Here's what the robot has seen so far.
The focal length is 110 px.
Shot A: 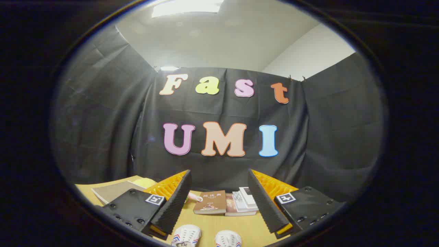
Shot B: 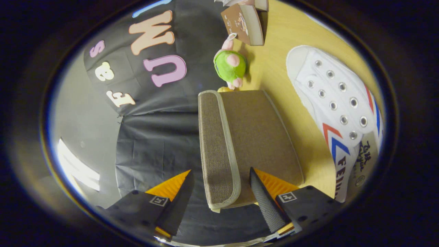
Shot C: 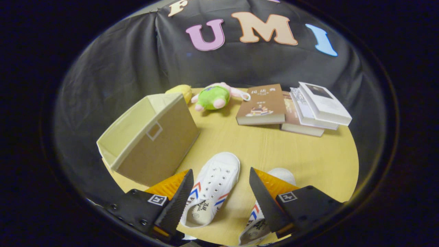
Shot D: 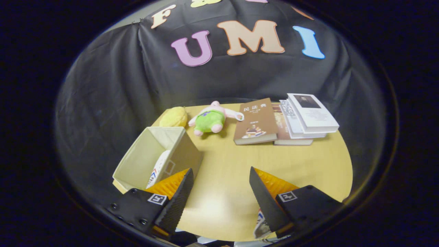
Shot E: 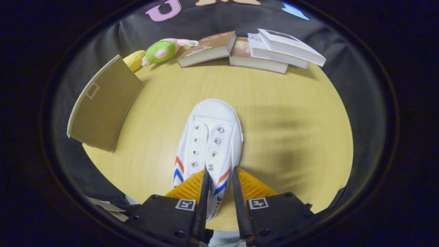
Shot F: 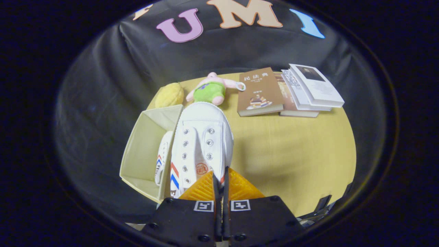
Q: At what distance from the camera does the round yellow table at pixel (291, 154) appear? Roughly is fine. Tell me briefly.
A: 31 centimetres, roughly.
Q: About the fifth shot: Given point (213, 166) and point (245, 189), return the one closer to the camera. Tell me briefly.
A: Should be point (245, 189).
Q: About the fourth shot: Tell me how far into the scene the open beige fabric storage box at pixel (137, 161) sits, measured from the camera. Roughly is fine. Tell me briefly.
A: That's 32 centimetres.
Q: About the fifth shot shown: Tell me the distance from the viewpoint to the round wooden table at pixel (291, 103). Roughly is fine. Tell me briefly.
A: The depth is 21 centimetres.
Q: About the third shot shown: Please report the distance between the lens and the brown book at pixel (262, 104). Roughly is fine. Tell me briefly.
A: Roughly 39 centimetres.
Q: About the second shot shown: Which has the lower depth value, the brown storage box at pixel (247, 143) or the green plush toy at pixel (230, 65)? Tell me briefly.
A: Going with the brown storage box.
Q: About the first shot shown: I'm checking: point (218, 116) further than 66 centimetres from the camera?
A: Yes
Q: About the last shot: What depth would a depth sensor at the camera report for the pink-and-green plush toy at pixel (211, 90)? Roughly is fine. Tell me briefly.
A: Its depth is about 41 centimetres.
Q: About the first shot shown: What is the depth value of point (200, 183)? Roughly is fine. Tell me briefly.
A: Point (200, 183) sits about 87 centimetres away.
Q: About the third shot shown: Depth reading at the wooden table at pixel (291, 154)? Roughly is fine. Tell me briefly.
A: 27 centimetres.
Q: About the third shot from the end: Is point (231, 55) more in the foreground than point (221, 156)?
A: No
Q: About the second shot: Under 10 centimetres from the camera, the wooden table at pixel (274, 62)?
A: No
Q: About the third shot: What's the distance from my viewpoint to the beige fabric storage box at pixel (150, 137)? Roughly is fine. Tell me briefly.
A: The depth is 21 centimetres.
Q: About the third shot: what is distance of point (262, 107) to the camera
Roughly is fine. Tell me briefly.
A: About 38 centimetres.
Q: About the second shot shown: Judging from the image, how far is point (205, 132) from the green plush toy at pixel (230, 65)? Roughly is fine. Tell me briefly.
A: I get 27 centimetres.
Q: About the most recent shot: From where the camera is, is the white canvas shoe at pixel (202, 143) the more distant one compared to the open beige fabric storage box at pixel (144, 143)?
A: No
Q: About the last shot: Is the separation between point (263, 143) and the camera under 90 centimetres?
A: Yes
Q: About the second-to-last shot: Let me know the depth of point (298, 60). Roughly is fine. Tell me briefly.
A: Around 20 centimetres.
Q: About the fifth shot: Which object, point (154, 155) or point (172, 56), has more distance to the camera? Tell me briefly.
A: I'd go with point (172, 56).
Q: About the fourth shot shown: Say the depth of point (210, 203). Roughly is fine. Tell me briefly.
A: Its depth is about 29 centimetres.
